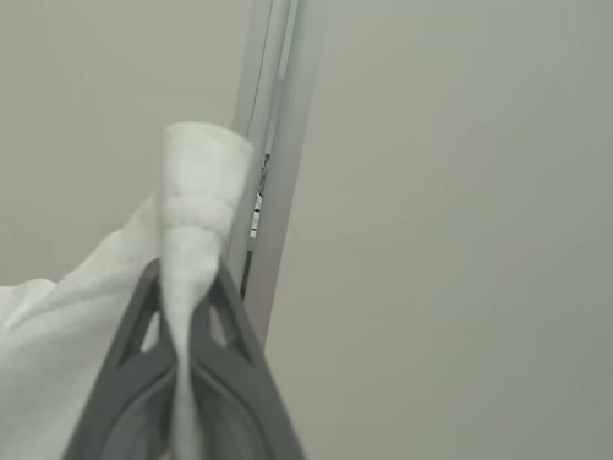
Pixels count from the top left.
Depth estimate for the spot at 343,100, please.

Roughly 60.1 cm.

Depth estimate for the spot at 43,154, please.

Roughly 65.1 cm.

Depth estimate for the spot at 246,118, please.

Roughly 61.6 cm.

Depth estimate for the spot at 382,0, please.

Roughly 59.2 cm.

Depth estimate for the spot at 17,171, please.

Roughly 65.6 cm.

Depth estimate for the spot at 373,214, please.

Roughly 60.4 cm.

